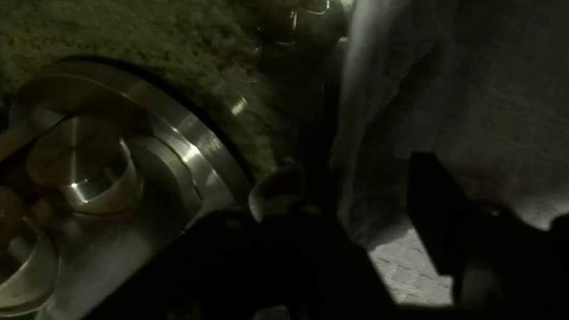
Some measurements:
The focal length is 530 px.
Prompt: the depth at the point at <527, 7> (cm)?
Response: 17.8 centimetres

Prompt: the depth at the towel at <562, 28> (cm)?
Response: 17.8 centimetres

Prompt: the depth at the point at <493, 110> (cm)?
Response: 19.8 centimetres

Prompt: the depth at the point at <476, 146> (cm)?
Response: 20.6 centimetres

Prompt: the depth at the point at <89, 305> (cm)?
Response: 23.8 centimetres

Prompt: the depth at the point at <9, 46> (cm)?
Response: 34.0 centimetres

